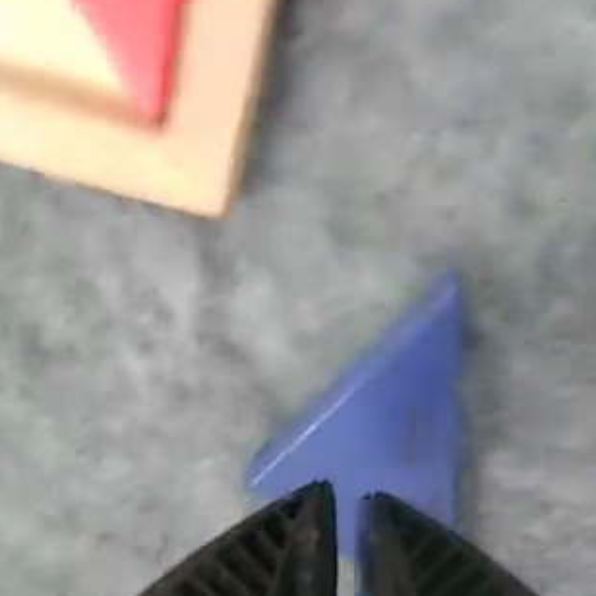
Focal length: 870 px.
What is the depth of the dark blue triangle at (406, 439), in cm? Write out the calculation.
Actual span: about 2.8 cm
Endpoints: (343, 374), (456, 491)
Span in the image = sqrt((456 - 343)^2 + (491 - 374)^2) = 163 px
Distance = focal length * actual span / span in the image = 870 * 2.8 / 163 = 14.9 cm
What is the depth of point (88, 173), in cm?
12.1
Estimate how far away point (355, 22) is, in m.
0.12
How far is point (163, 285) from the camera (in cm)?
13.7
